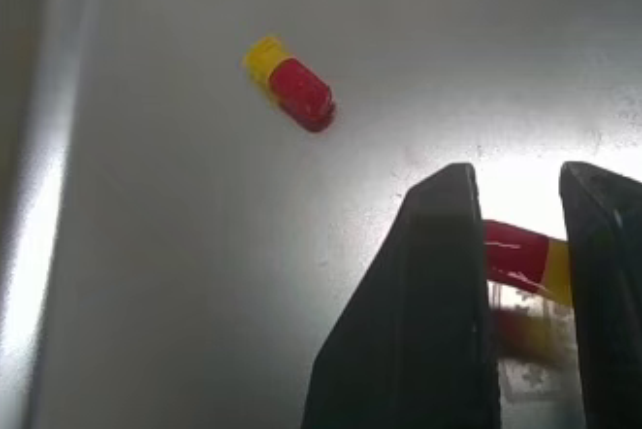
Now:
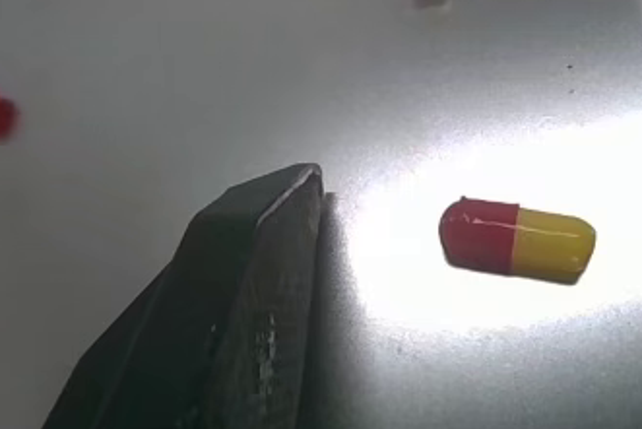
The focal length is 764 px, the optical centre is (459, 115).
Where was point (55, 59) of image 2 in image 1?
out of view
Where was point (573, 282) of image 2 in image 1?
out of view
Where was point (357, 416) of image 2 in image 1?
out of view
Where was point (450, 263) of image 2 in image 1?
out of view
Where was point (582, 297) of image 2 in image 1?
out of view
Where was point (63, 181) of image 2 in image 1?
out of view
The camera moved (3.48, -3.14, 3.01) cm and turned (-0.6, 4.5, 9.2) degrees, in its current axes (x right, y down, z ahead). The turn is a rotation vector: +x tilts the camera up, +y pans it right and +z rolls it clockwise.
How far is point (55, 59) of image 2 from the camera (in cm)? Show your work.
Match in image 1: out of view, so can't triangulate
Depth by eye ≈ 12.0 cm
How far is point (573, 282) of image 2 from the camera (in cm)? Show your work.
Match in image 1: out of view, so can't triangulate
Depth by eye ≈ 10.1 cm
